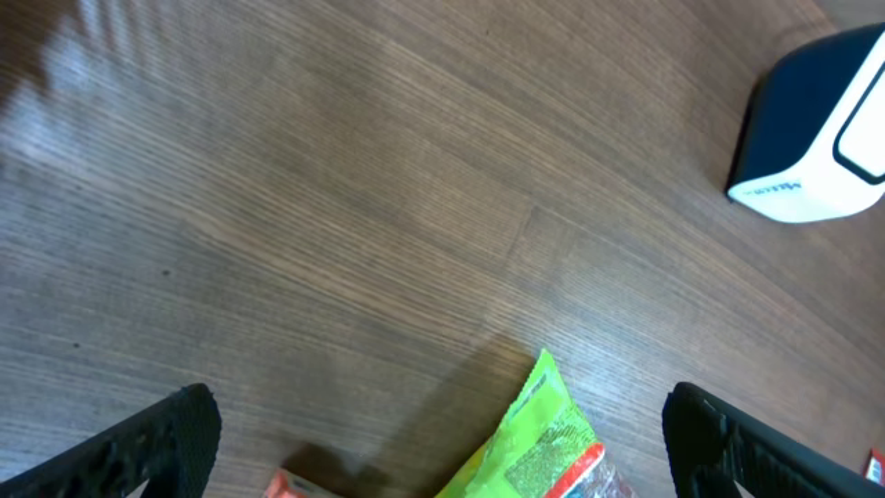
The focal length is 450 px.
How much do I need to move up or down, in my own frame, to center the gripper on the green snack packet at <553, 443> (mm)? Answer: Looks like 146 mm down.
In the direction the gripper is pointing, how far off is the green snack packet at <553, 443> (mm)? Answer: Approx. 116 mm.
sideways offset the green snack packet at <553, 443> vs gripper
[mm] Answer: My estimate is 66 mm right.
